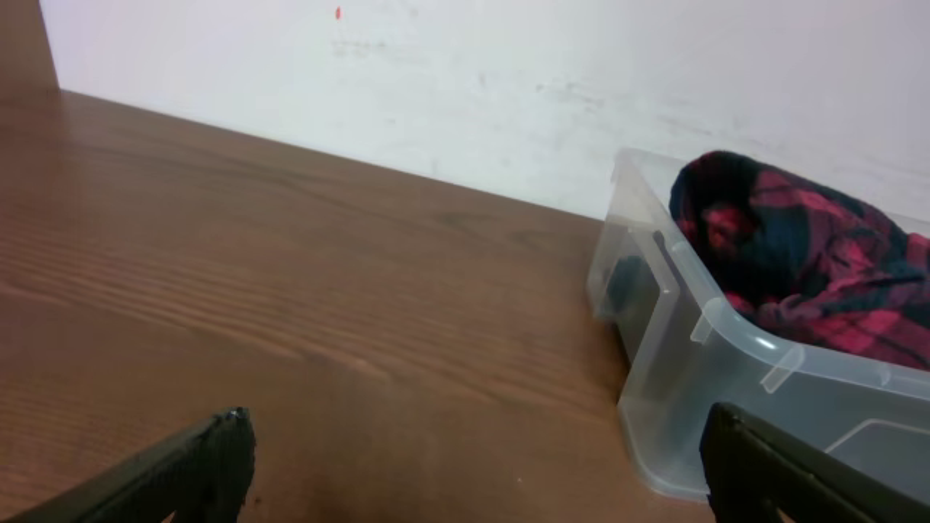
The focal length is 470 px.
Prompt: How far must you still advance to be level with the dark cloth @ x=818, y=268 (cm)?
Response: That'd be 14.0 cm.

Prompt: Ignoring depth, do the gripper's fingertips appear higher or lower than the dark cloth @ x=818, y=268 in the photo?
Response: The gripper's fingertips are lower in the photo.

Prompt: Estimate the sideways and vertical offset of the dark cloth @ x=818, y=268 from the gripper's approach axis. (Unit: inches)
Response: You'd move 7.0 in to the right and 1.3 in down.

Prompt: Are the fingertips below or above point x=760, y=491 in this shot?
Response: The fingertips appear above point x=760, y=491 in the shot.

